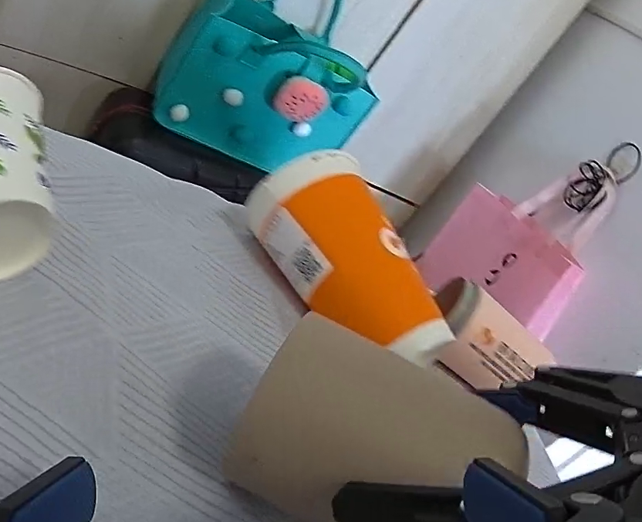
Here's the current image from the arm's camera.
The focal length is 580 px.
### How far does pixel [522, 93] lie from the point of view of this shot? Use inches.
The camera is separated from pixel [522, 93] by 47.5 inches.

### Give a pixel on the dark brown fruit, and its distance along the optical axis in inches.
No dark brown fruit in view, so I can't say.

